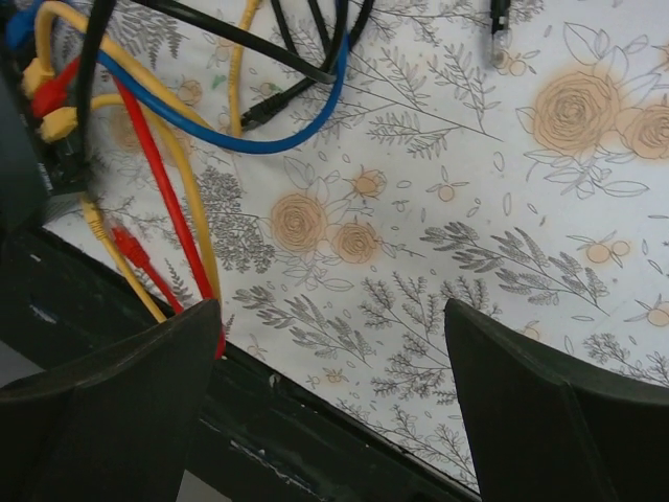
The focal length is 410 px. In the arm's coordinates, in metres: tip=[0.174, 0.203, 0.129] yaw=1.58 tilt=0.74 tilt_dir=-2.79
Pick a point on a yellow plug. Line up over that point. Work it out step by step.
Yellow plug: at (59, 122)
Going straight down, the gripper lands at: (389, 253)
Error right in the picture ≈ -0.199 m
Error up in the picture ≈ 0.082 m
Picture right, in the arm's axes = (cos(yaw), sin(yaw)) = (cos(1.58), sin(1.58)) = (-0.009, 1.000)
Picture up, in the arm's axes = (-sin(yaw), cos(yaw)) = (-1.000, -0.009)
Move = error right × picture right + error up × picture up = -0.199 × (-0.009, 1.000) + 0.082 × (-1.000, -0.009) = (-0.080, -0.200) m
Target = tip + move = (0.174, 0.203) + (-0.080, -0.200) = (0.094, 0.003) m
Length of the move = √((-0.080)² + (-0.200)²) = 0.215 m
Already lined up (within 0.02 m)? 0.215 ≥ 0.02, so no
